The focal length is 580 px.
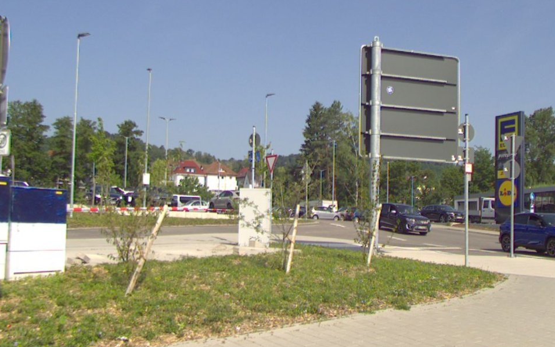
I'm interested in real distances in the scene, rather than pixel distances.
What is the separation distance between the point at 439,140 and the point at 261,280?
9460 millimetres

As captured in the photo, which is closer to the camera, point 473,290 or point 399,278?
point 473,290

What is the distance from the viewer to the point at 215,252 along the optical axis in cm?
1192

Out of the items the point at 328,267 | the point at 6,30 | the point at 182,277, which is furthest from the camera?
the point at 328,267

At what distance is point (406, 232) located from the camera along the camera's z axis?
32.8 meters

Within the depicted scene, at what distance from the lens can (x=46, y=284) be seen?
7.09 meters

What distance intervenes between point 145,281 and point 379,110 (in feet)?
30.7

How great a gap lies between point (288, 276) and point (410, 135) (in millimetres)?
8327

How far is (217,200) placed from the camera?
40.0m

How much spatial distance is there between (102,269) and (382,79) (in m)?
9.98

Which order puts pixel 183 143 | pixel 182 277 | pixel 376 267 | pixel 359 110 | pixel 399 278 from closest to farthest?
pixel 183 143 → pixel 182 277 → pixel 399 278 → pixel 376 267 → pixel 359 110

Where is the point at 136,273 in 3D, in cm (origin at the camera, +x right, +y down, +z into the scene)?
(-206, 140, 833)

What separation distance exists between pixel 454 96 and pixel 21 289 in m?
13.0

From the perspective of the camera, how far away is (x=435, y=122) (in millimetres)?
16210

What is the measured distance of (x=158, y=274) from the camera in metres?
8.27

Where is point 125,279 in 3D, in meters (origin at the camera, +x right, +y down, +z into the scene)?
(-1.91, 1.28, 7.17)

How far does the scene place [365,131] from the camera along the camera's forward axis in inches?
610

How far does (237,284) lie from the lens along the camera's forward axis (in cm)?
797

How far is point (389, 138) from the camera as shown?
1578cm

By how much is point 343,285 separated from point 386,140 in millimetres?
8193

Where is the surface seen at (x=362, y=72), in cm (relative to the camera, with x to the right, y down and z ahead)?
(229, -260, 1563)

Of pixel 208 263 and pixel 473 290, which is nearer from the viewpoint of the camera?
pixel 473 290
